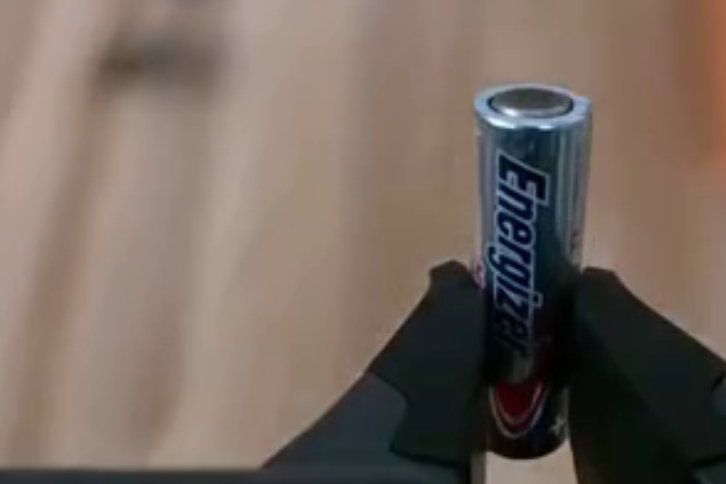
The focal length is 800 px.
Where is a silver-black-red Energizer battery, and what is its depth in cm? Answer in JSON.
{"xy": [534, 117], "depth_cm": 9.2}
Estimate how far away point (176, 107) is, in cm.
35.1
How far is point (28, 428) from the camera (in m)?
0.28
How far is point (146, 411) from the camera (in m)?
0.29
